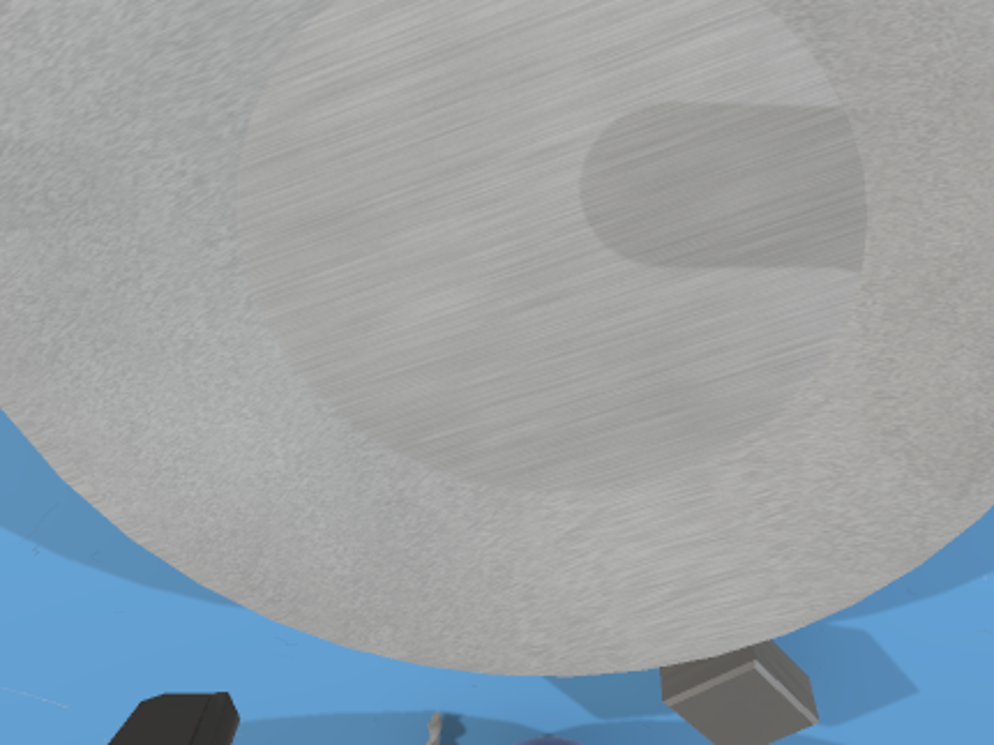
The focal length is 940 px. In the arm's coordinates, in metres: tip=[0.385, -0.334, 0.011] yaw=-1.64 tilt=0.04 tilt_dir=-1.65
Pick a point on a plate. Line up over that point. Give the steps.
Plate: pixel (531, 220)
Spot straight below the gripper: (600, 232)
Error right in the picture ≈ -0.013 m
Error up in the picture ≈ 0.003 m
Picture right, in the arm's axes = (cos(yaw), sin(yaw)) = (cos(-1.64), sin(-1.64)) = (-0.069, -0.998)
Picture up, in the arm's axes = (-sin(yaw), cos(yaw)) = (0.998, -0.069)
Move = error right × picture right + error up × picture up = -0.013 × (-0.069, -0.998) + 0.003 × (0.998, -0.069) = (0.004, 0.013) m
New position = tip + move = (0.385, -0.334) + (0.004, 0.013) = (0.389, -0.321) m
Length of the move = √(0.004² + 0.013²) = 0.014 m
Already lined up (within 0.02 m)? 0.014 < 0.02, so yes
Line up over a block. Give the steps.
Block: pixel (741, 697)
Spot straight below the gripper: (600, 232)
Error right in the picture ≈ 0.037 m
Error up in the picture ≈ -0.139 m
Picture right, in the arm's axes = (cos(yaw), sin(yaw)) = (cos(-1.64), sin(-1.64)) = (-0.069, -0.998)
Picture up, in the arm's axes = (-sin(yaw), cos(yaw)) = (0.998, -0.069)
Move = error right × picture right + error up × picture up = 0.037 × (-0.069, -0.998) + (-0.139) × (0.998, -0.069) = (-0.141, -0.027) m
New position = tip + move = (0.385, -0.334) + (-0.141, -0.027) = (0.244, -0.361) m
Length of the move = √((-0.141)² + (-0.027)²) = 0.144 m
Already lined up (within 0.02 m)? 0.144 ≥ 0.02, so no
